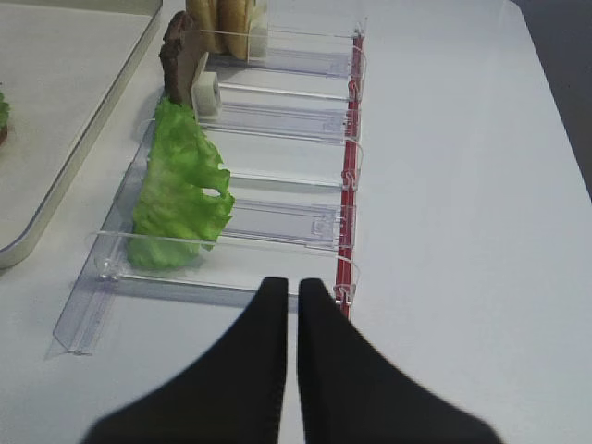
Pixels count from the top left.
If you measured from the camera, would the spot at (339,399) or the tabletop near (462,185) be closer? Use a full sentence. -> Between the tabletop near (462,185) and the spot at (339,399), the nearer to the camera turns out to be the spot at (339,399).
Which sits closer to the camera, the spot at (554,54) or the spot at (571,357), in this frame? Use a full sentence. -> Between the spot at (571,357) and the spot at (554,54), the nearer to the camera turns out to be the spot at (571,357).
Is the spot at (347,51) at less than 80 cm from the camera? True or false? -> true
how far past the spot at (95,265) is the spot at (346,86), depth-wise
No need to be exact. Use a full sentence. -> The depth offset of the spot at (346,86) relative to the spot at (95,265) is 14 cm.
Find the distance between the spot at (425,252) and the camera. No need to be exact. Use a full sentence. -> The estimated depth of the spot at (425,252) from the camera is 35 cm.
